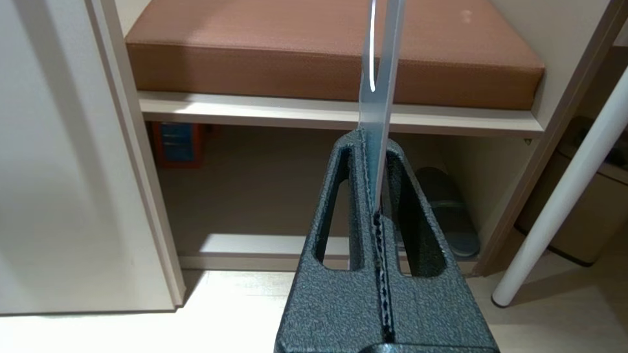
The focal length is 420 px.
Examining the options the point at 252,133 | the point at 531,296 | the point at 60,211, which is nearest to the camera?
the point at 60,211

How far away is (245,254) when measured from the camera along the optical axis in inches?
35.99

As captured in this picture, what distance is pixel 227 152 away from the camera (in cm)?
112.2

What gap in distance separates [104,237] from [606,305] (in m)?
1.05

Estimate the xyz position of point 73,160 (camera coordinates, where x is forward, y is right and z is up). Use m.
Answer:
(0.596, -0.341, 0.023)

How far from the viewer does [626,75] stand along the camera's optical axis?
553 mm

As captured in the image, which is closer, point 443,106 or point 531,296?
point 443,106

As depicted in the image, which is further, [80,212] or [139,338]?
[139,338]

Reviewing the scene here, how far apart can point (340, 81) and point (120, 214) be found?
1.359ft

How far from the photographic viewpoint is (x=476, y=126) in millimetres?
687

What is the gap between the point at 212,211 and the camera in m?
0.98

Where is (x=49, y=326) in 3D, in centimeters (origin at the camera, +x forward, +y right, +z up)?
(82.4, -51.5, -29.2)

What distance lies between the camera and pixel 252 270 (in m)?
0.95

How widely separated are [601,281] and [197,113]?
0.98 metres

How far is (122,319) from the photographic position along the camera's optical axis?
2.765 feet

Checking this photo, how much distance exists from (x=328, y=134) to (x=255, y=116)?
1.796 ft

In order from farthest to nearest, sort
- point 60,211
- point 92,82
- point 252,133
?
1. point 252,133
2. point 60,211
3. point 92,82

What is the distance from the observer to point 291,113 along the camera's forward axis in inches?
26.77

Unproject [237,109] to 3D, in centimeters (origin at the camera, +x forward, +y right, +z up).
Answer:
(67.7, -12.4, 10.9)

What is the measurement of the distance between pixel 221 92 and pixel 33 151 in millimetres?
280

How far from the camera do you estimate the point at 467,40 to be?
2.340 ft

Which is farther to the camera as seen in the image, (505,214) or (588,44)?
(505,214)

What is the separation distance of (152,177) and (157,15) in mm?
272
